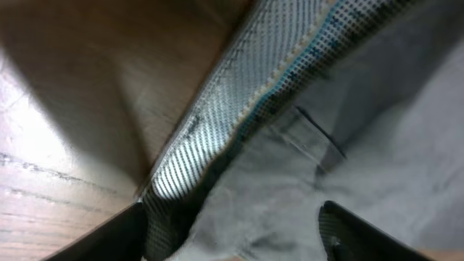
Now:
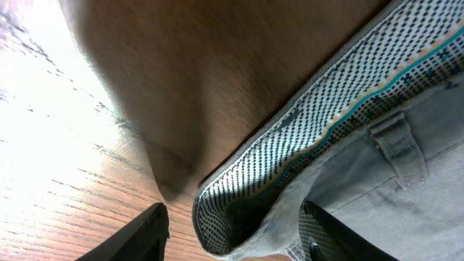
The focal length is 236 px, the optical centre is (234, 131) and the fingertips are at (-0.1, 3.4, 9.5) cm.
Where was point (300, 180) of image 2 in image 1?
[220, 186]
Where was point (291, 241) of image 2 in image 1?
[236, 244]
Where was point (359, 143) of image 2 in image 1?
[267, 142]
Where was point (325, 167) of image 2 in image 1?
[241, 170]
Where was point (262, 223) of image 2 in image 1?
[189, 233]
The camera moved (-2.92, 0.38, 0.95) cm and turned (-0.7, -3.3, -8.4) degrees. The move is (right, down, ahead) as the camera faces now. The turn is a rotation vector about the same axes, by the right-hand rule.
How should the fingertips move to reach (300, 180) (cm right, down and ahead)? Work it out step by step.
In image 1: (220, 186)
Lens distortion: small
Without the rotation = (220, 186) rotated by (0.7, 3.3, 8.4) degrees = (226, 181)
Shift in x = 226 - 300 = -74 px
Pixels from centre = 226 - 234 = -8 px
Depth = (focal length * move right - pixels from centre * move ahead) / shift = (236 * (-2.92) - (-8) * 0.95) / (-74) = (-689.12 - (-7.6)) / (-74) = -681.52 / (-74) = 9.2 cm
Right of the camera = (x - centre x) * depth / focal length = (300 - 234) * 9.2 / 236 = 2.6 cm
Down from the camera = (y - centre y) * depth / focal length = (180 - 131) * 9.2 / 236 = 1.9 cm
Offset = (right, down, depth) - fingertips = (2.6, 1.9, 9.2) - (-0.1, 3.4, 9.5) = (2.7, -1.5, -0.3) cm
Between the fingers? maybe
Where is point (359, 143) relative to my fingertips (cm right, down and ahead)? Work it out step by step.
In image 1: (267, 142)
Lens distortion: small
Without the rotation = (267, 142) rotated by (0.7, 3.3, 8.4) degrees = (279, 145)
Shift in x = 279 - 359 = -80 px
Pixels from centre = 279 - 234 = 45 px
Depth = (focal length * move right - pixels from centre * move ahead) / shift = (236 * (-2.92) - 45 * 0.95) / (-80) = (-689.12 - 42.75) / (-80) = -731.87 / (-80) = 9.1 cm
Right of the camera = (x - centre x) * depth / focal length = (359 - 234) * 9.1 / 236 = 4.8 cm
Down from the camera = (y - centre y) * depth / focal length = (143 - 131) * 9.1 / 236 = 0.5 cm
Offset = (right, down, depth) - fingertips = (4.8, 0.5, 9.1) - (-0.1, 3.4, 9.5) = (4.9, -2.9, -0.4) cm
Between the fingers? no
